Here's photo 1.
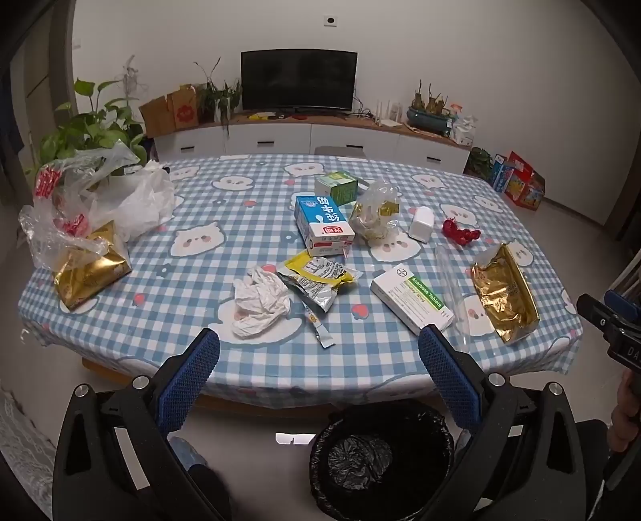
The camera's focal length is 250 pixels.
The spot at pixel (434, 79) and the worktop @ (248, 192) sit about 65.3 in from each other.
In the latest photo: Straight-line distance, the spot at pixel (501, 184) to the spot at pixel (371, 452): 89.4 in.
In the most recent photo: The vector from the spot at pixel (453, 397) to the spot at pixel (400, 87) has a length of 72.6 in.
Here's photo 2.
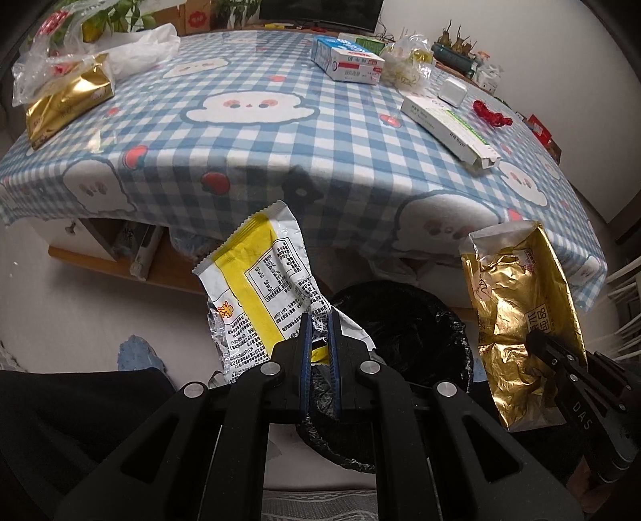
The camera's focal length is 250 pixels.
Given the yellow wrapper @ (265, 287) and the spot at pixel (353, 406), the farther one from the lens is the yellow wrapper @ (265, 287).
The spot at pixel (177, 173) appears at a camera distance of 6.0 in.
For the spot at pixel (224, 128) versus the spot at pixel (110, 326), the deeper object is the spot at pixel (110, 326).
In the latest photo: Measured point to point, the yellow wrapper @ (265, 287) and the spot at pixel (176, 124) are 6.6 in apart.
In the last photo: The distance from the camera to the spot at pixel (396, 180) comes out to 6.5 in.
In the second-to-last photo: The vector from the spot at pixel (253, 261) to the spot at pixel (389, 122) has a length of 60.5 in.
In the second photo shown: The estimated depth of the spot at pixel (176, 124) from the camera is 6.5 in.
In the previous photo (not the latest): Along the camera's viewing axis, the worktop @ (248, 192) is 19.7 in out.
